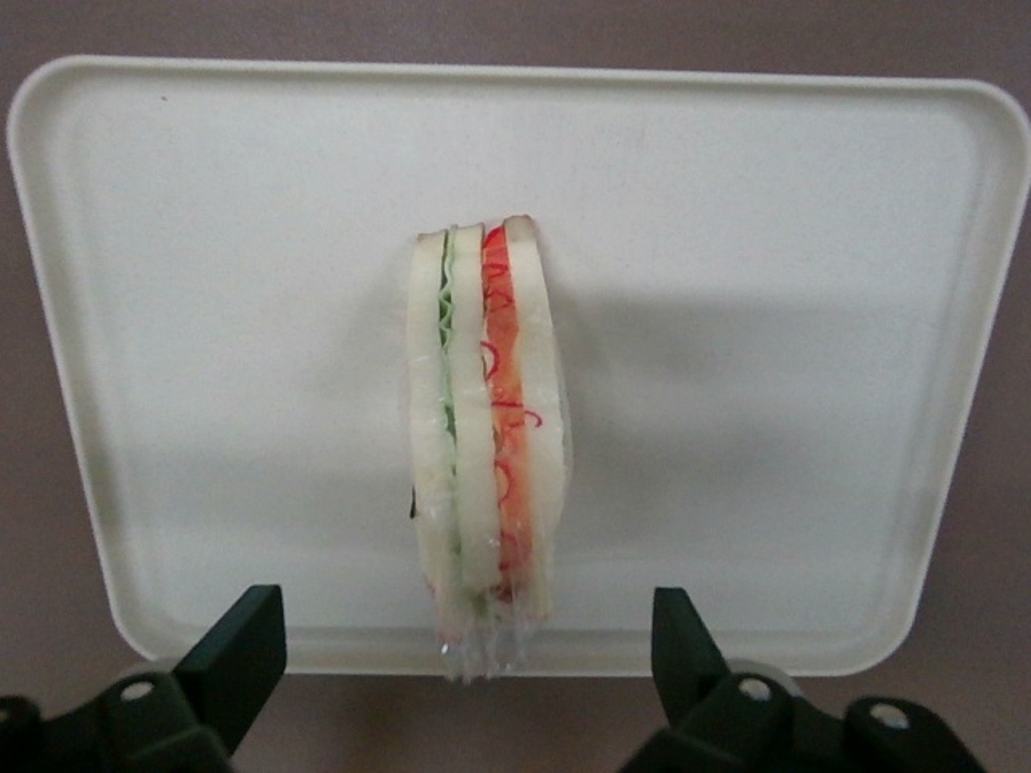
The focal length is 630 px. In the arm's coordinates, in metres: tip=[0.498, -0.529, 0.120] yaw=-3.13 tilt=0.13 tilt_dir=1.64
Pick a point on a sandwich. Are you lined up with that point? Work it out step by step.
Sandwich: at (484, 482)
Going straight down, the gripper lands at: (478, 544)
Offset right in the image ≈ 0.002 m
Offset up in the image ≈ 0.018 m
Image right, in the arm's axes = (cos(yaw), sin(yaw)) = (cos(-3.13), sin(-3.13)) = (-1.000, -0.012)
Image up, in the arm's axes = (-sin(yaw), cos(yaw)) = (0.012, -1.000)
Move = offset right × image right + offset up × image up = 0.002 × (-1.000, -0.012) + 0.018 × (0.012, -1.000) = (-0.002, -0.018) m
Target = tip + move = (0.498, -0.529) + (-0.002, -0.018) = (0.496, -0.547) m
Distance to move = √((-0.002)² + (-0.018)²) = 0.018 m
Lined up (within 0.02 m)? 0.018 < 0.02, so yes
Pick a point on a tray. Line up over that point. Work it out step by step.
Tray: at (774, 322)
Going straight down, the gripper lands at: (478, 544)
Offset right in the image ≈ 0.121 m
Offset up in the image ≈ 0.050 m
Image right, in the arm's axes = (cos(yaw), sin(yaw)) = (cos(-3.13), sin(-3.13)) = (-1.000, -0.012)
Image up, in the arm's axes = (-sin(yaw), cos(yaw)) = (0.012, -1.000)
Move = offset right × image right + offset up × image up = 0.121 × (-1.000, -0.012) + 0.050 × (0.012, -1.000) = (-0.120, -0.051) m
Target = tip + move = (0.498, -0.529) + (-0.120, -0.051) = (0.378, -0.580) m
Distance to move = √((-0.120)² + (-0.051)²) = 0.130 m
Lined up before moving (within 0.02 m)? 0.130 ≥ 0.02, so no
